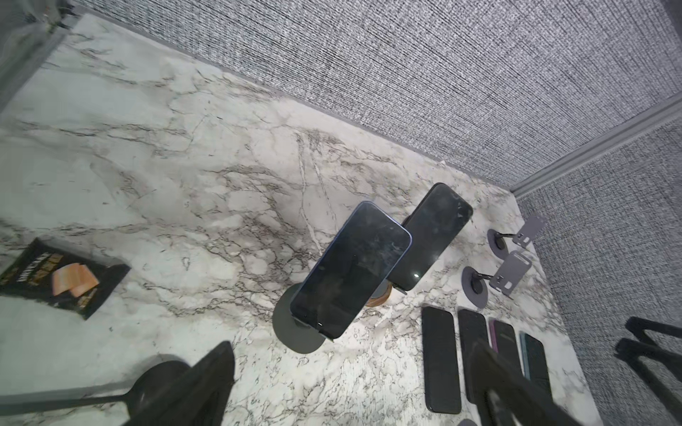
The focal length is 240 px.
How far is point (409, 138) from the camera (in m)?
0.631
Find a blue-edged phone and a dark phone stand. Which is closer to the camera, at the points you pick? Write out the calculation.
Blue-edged phone: pixel (370, 243), depth: about 24.8 cm
Dark phone stand: pixel (295, 333), depth: about 30.9 cm
Comparison: 24.8 < 30.9
Closer: blue-edged phone
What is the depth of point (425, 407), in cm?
35.7
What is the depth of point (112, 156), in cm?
28.9
